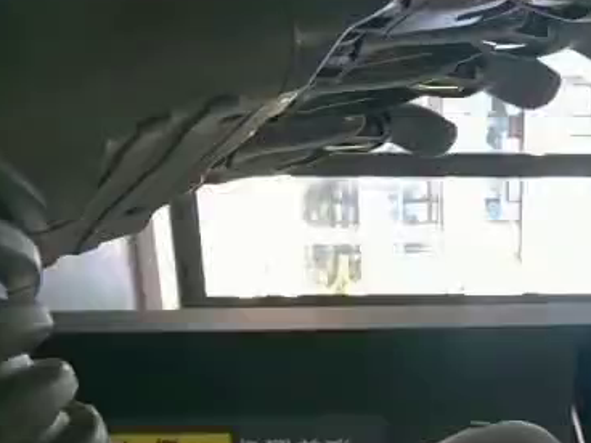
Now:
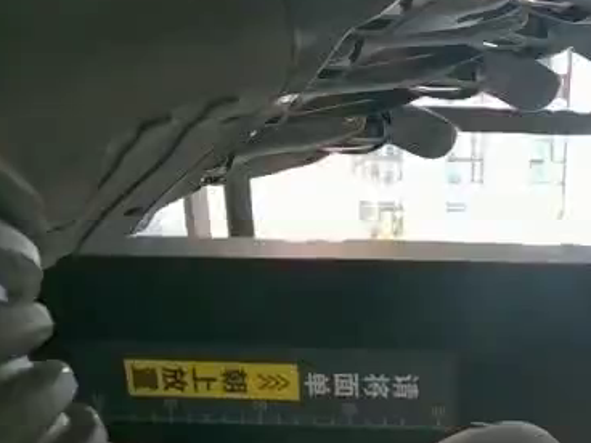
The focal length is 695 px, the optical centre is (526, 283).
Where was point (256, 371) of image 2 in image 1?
[190, 441]
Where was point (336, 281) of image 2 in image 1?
[269, 352]
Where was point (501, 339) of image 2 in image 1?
[430, 401]
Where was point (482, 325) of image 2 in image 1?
[411, 388]
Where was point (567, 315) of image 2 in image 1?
[492, 376]
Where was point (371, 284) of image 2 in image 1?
[303, 354]
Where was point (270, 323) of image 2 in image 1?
[205, 394]
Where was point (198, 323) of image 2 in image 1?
[134, 396]
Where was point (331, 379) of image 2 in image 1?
out of view
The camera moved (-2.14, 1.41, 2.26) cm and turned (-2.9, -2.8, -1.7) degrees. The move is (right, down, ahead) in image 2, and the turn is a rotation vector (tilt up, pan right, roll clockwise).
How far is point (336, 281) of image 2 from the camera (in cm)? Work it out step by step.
Match in image 1: (269, 352)
Lens distortion: small
Corrected for the turn = (269, 352) rotated by (2.9, 2.8, 1.7) degrees = (306, 309)
Disparity in x = 306 - 336 = -30 px
Pixels from centre = 306 - 526 = -220 px
Depth = (focal length * move right - pixels from centre * move ahead) / disparity = (695 * (-2.14) - (-220) * 2.26) / (-30) = (-1487.3 - (-497.2)) / (-30) = -990.1 / (-30) = 33.0 cm
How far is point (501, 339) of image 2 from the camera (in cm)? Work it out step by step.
Match in image 1: (430, 401)
Lens distortion: small
Corrected for the turn = (430, 401) rotated by (2.9, 2.8, 1.7) degrees = (462, 362)
Disparity in x = 462 - 501 = -39 px
Pixels from centre = 462 - 526 = -64 px
Depth = (focal length * move right - pixels from centre * move ahead) / disparity = (695 * (-2.14) - (-64) * 2.26) / (-39) = (-1487.3 - (-144.64)) / (-39) = -1342.66 / (-39) = 34.4 cm
